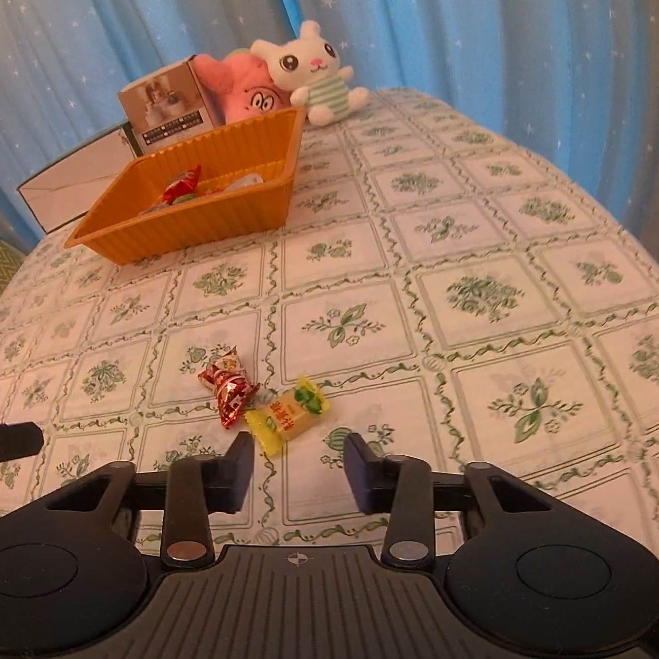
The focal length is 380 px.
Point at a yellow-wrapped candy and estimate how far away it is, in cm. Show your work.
Location: (296, 410)
Edge pixels: (277, 399), (301, 433)
Size in pixels = √((301 − 277)² + (433 − 399)²) = 42 px
Real size ≈ 2.4 cm
Distance from the camera = focal length × real size ÷ size in pixels = 380 × 2.4 ÷ 42 = 21.7 cm
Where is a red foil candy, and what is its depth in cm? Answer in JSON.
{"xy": [226, 376], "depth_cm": 23.4}
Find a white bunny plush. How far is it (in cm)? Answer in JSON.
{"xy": [304, 67], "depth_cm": 45.3}
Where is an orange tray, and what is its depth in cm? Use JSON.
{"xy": [262, 145], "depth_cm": 44.1}
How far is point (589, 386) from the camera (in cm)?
16.8
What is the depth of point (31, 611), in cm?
3.4
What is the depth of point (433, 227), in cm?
29.3
